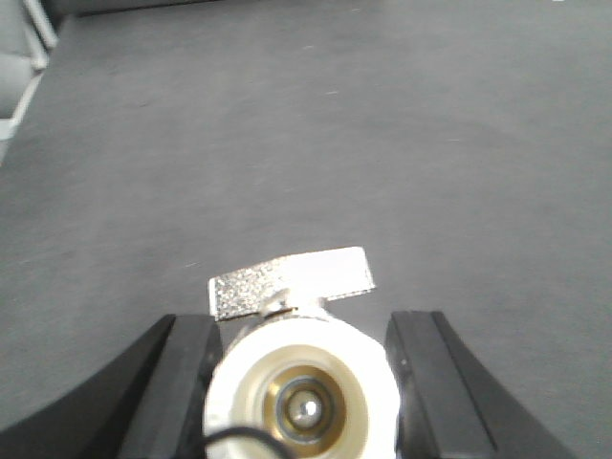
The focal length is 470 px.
the spot at pixel (144, 167) depth:
58.0 cm
pixel of the valve:
(300, 391)
